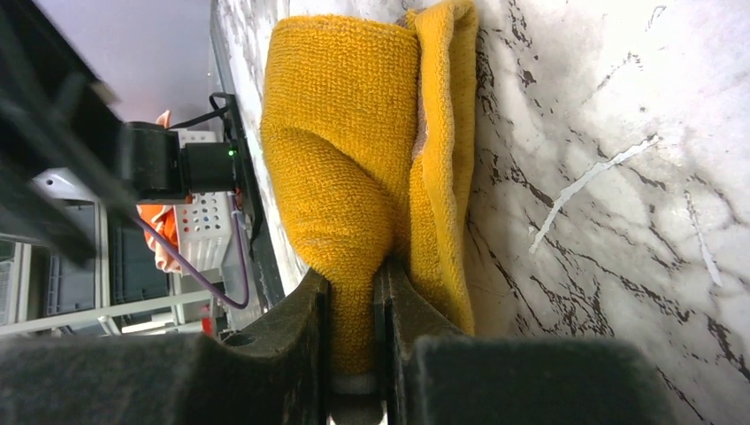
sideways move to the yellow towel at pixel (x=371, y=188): right by 0.005 metres
